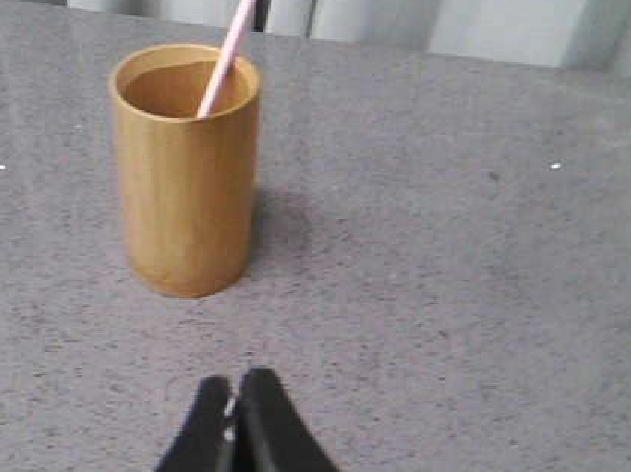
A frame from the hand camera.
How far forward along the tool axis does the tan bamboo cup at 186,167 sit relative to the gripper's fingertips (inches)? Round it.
11 inches
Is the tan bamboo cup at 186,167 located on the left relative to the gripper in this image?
yes
